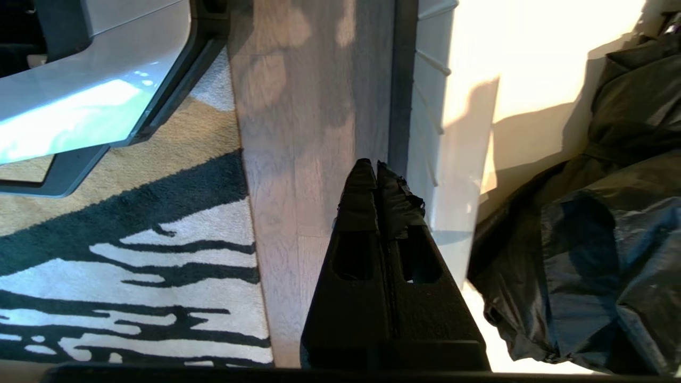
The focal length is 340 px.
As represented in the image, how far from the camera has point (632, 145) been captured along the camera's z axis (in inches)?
7.46

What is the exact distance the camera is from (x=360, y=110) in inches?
21.12

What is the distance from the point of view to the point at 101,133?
341 millimetres

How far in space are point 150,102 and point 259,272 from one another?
1.463ft

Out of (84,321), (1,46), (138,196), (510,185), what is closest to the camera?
(510,185)

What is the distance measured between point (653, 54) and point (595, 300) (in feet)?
0.459

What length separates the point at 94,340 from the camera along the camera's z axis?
0.815 meters

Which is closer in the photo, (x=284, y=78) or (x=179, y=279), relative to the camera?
(x=284, y=78)

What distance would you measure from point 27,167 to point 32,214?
38.3 centimetres

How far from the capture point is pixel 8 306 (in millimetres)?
793

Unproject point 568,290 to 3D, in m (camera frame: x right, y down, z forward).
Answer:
(0.129, 0.054, 0.193)

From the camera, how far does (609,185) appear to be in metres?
0.152

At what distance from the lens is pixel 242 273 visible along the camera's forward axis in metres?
0.689

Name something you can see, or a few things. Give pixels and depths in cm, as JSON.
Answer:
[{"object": "striped rug", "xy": [132, 256], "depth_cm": 69.4}]

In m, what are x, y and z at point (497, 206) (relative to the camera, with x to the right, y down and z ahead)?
(0.118, 0.009, 0.258)

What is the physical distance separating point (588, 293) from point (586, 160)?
0.265 ft

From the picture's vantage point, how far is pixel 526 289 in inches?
8.40

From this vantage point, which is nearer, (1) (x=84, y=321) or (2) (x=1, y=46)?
(2) (x=1, y=46)
